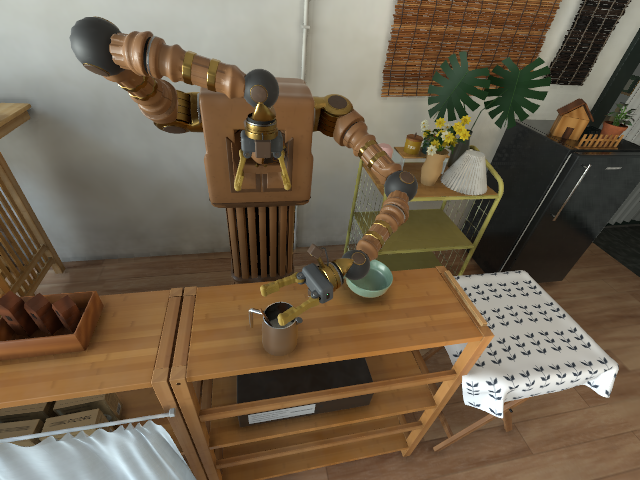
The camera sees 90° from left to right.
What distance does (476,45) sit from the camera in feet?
5.681

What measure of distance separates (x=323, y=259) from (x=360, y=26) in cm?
141.6

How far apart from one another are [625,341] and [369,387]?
2046 mm

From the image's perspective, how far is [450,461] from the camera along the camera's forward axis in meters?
1.370

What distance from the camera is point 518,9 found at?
1671 millimetres

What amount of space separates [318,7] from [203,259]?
162.5 cm

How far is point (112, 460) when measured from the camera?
77.9 centimetres

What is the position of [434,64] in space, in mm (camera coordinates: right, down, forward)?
(628, -963, 1756)

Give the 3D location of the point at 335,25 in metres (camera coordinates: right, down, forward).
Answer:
(0.076, -1.048, 1.563)

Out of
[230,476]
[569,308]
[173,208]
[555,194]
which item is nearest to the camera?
[230,476]

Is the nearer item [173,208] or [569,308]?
[173,208]

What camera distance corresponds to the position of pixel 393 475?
1.312m

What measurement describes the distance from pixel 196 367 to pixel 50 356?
1.035 feet

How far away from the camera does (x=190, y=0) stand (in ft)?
4.584

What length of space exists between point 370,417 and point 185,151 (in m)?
1.603

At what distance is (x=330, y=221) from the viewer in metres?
2.311

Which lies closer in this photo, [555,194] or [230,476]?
[230,476]

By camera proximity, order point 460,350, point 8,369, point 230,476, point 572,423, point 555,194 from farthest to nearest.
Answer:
point 555,194 > point 572,423 > point 230,476 > point 460,350 > point 8,369

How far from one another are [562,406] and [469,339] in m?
1.269

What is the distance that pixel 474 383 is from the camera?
960 mm

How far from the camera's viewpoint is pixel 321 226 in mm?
2323

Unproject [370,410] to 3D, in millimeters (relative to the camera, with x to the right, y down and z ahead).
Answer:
(165, 558, 1048)

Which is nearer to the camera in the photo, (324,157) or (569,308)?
(324,157)
